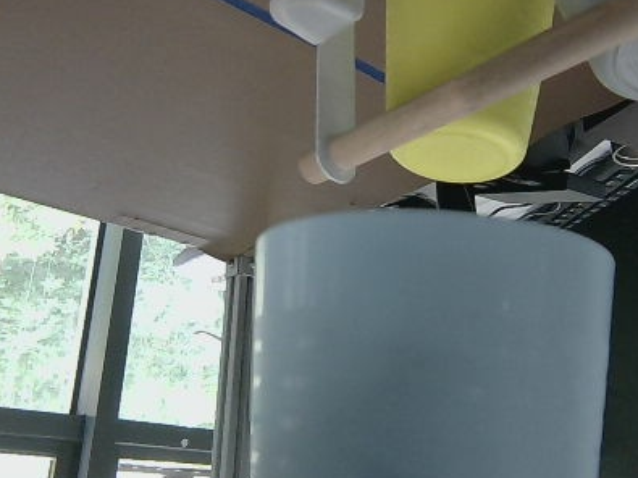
Does point (149, 68) or point (585, 181) sit farther from the camera?
A: point (585, 181)
B: point (149, 68)
A: point (585, 181)
Does point (360, 444) or point (272, 128) sit farther from the camera?
A: point (272, 128)
B: point (360, 444)
A: point (272, 128)
Does point (611, 251) or point (359, 462) sit farther from the camera?
A: point (359, 462)
B: point (611, 251)
B: point (611, 251)
